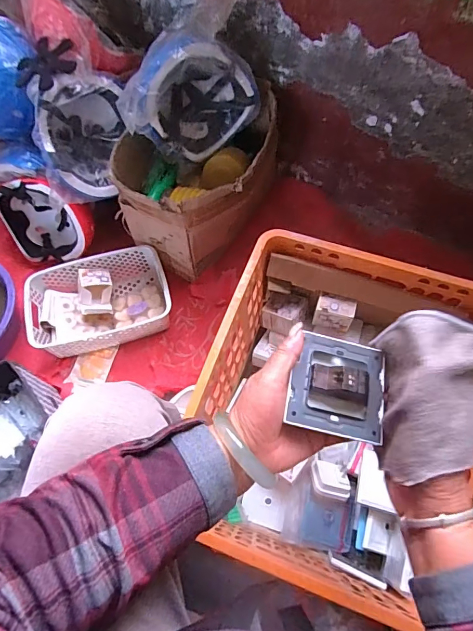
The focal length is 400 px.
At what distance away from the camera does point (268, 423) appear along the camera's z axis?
32.6 centimetres

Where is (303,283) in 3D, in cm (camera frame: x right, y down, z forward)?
(11.8, -5.8, 71.1)

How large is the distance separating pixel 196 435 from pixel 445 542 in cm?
19.4

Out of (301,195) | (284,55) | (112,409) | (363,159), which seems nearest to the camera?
(112,409)

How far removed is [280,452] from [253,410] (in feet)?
0.149

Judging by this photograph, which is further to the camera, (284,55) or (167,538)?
(284,55)

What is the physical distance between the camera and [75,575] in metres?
0.269

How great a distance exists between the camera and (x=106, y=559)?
11.00 inches

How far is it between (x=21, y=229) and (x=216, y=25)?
25.47 inches

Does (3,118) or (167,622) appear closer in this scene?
(167,622)

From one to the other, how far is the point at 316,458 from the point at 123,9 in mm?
1053

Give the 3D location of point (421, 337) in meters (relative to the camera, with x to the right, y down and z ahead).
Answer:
(0.140, 0.017, 0.303)

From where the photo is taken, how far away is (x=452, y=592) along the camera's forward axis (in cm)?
27.0

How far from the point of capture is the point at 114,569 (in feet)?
0.922

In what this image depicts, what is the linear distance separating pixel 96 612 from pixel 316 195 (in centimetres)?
98.8

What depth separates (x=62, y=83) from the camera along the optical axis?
758 millimetres

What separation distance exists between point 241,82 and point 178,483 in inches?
29.58

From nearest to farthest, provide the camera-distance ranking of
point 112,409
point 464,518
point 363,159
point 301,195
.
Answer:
point 464,518 < point 112,409 < point 363,159 < point 301,195

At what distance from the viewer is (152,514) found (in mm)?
293

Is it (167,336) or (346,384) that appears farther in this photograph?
(167,336)

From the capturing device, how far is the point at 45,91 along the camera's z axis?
2.448 feet

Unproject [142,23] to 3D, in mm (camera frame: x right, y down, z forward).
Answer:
(-209, -647, 889)

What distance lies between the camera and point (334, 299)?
71.6 cm
